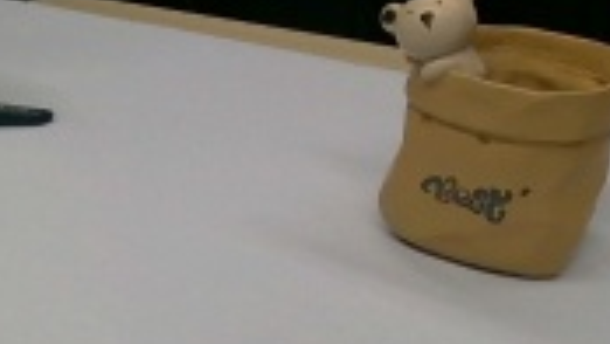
Pick the nearer of the spot at (334, 8) and the spot at (482, 212).
The spot at (482, 212)
What is the Euclidean distance between the spot at (1, 254) and the spot at (390, 205) (centimeters)?
About 16.6cm
how far the spot at (478, 124) from the spot at (482, 212)
(in centimeters)
About 3.4cm
Please tell me the depth of the spot at (1, 254) as seen from the camera. (in centimeters)
About 31.2cm
What's the camera's distance to the spot at (96, 166) (centimeters)?
About 38.2cm
Tell me if the spot at (478, 124) is nearer to the camera than 63cm. Write 1 for yes and 0 for no.
1
How far is the spot at (201, 180) from where the picture was taken (centimeters)?
About 37.0cm
How far back from the lens is the spot at (390, 205) (centimeters)?
About 31.8cm
